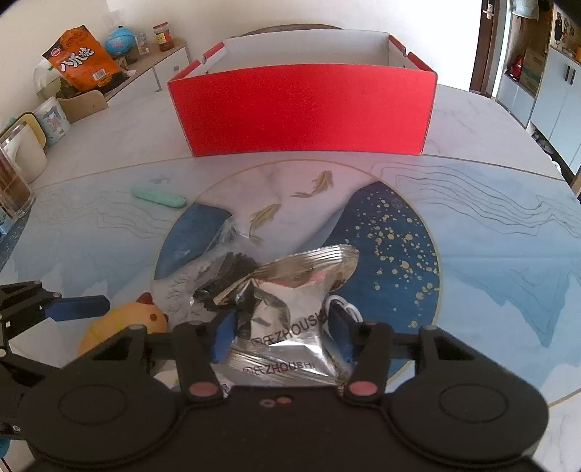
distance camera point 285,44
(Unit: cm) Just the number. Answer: 34.3
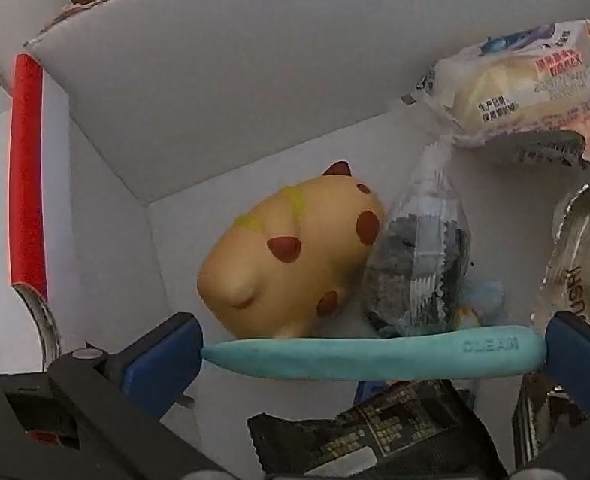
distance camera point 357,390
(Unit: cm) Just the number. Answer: 20.4
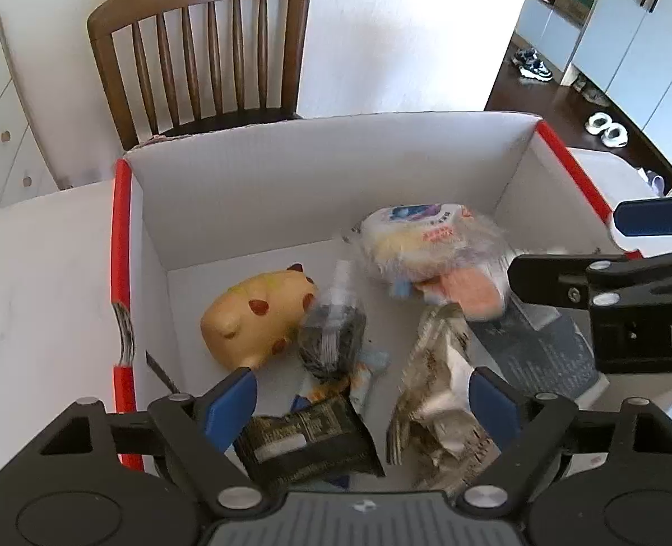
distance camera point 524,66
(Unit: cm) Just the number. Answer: 207.4
